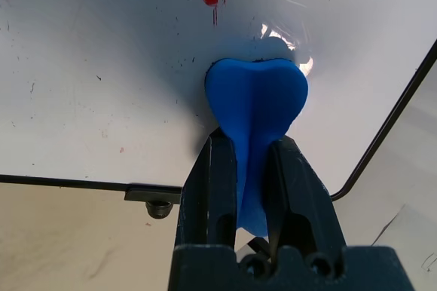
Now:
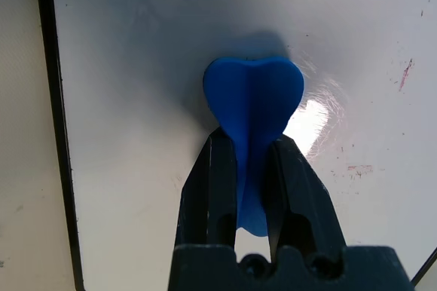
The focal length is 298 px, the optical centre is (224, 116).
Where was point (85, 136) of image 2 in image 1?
out of view
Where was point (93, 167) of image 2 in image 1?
out of view
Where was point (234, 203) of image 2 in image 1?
on the gripper
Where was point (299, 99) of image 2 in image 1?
moved
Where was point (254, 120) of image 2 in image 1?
moved
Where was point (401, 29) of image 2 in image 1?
out of view
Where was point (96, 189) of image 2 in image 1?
out of view
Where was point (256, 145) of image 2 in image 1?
moved
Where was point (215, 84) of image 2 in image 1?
moved
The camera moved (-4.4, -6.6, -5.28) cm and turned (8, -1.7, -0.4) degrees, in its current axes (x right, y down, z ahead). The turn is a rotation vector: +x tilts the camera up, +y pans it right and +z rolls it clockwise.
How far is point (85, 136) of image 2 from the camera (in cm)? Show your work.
Same point in image 1: out of view, so can't triangulate
Estimated depth ≈ 13.5 cm
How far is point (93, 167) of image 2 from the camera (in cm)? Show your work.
Same point in image 1: out of view, so can't triangulate
Estimated depth ≈ 14.4 cm
